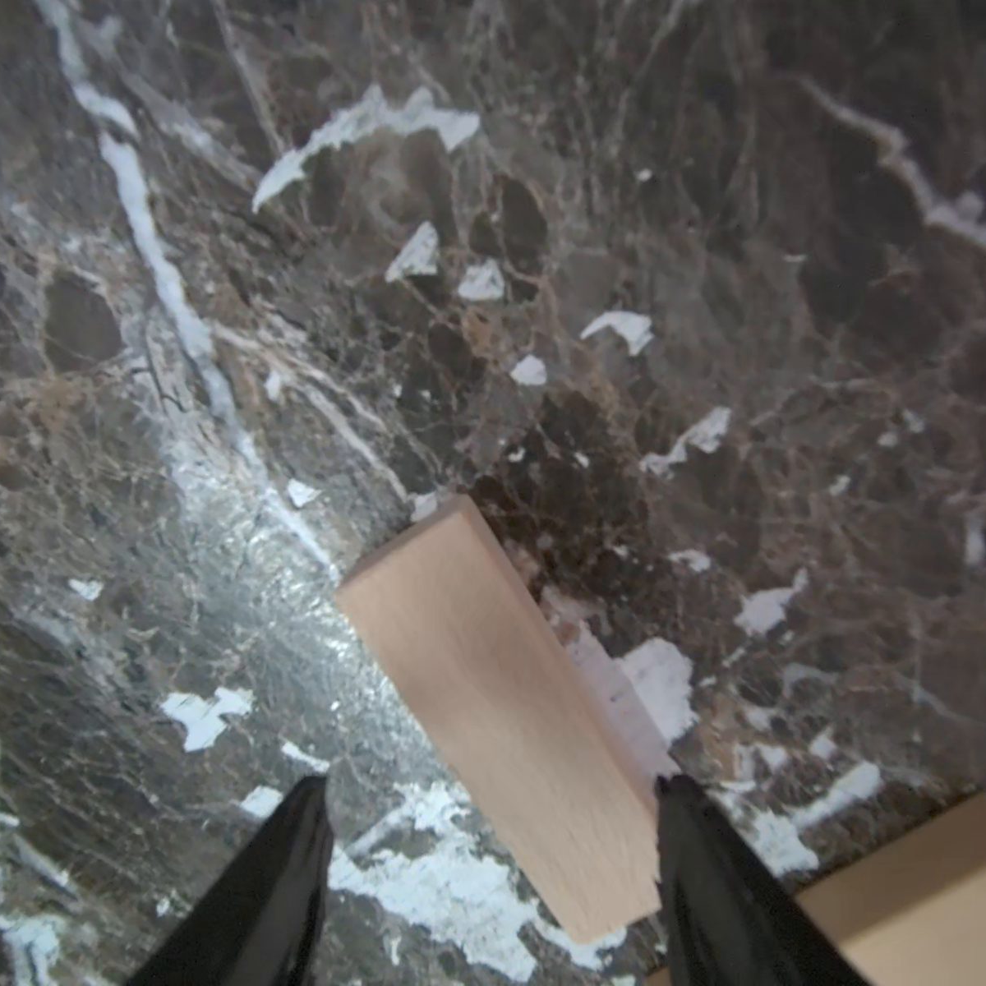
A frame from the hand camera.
Prompt: Still short of the block at (434, 601) after the jaws advance 30 mm straight ahead? True or false?
Response: false

Prompt: Before grasping the block at (434, 601), what lateral and vertical alignment move is needed, in mm?
Response: left: 11, up: 26

